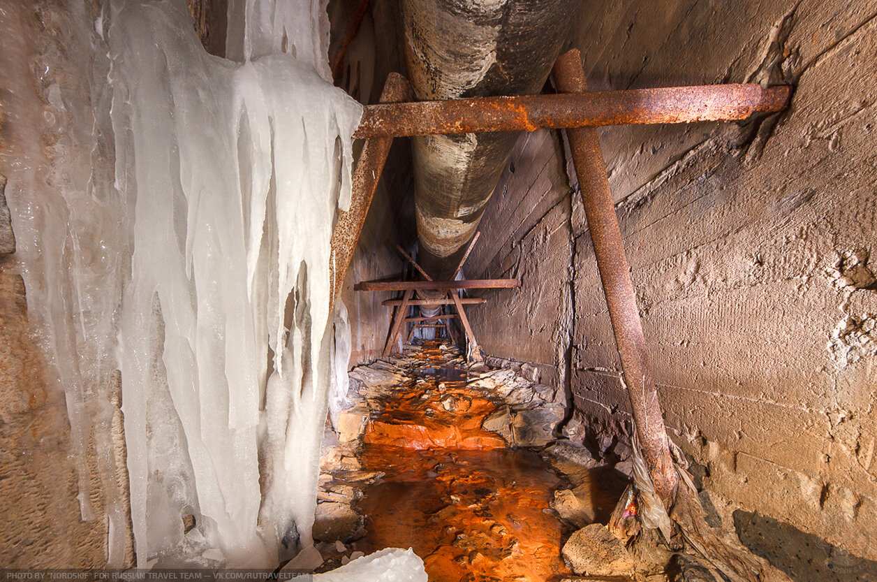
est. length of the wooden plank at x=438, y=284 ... 1.71 meters
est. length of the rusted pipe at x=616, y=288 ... 1.94 meters
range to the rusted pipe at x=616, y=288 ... 1.50 meters
